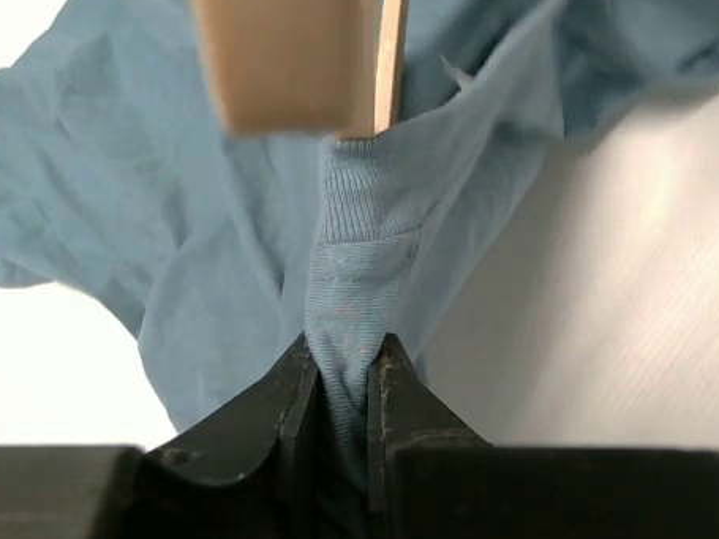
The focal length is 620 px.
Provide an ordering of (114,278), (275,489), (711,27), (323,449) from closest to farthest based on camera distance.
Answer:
1. (275,489)
2. (323,449)
3. (711,27)
4. (114,278)

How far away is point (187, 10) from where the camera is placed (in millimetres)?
431

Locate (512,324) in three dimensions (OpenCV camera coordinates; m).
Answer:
(0.093, 0.033, 0.373)

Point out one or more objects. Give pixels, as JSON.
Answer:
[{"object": "hanger", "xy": [285, 2]}]

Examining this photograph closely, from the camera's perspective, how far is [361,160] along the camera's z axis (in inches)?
4.56

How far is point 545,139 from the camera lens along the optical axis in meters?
0.348

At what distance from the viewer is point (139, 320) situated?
1.408 ft

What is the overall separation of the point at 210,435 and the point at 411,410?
3.0 centimetres

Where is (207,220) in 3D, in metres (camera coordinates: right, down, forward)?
(-0.100, -0.032, 0.415)

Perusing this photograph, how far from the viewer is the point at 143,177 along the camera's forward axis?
16.78 inches

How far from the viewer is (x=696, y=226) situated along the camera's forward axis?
355 millimetres

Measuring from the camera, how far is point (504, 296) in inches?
14.79

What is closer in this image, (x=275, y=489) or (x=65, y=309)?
(x=275, y=489)

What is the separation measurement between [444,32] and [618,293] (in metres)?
0.179

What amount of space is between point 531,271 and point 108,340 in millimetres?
294

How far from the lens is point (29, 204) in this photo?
456 millimetres

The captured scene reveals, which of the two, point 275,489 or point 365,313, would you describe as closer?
point 275,489

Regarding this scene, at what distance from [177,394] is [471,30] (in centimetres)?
28.6
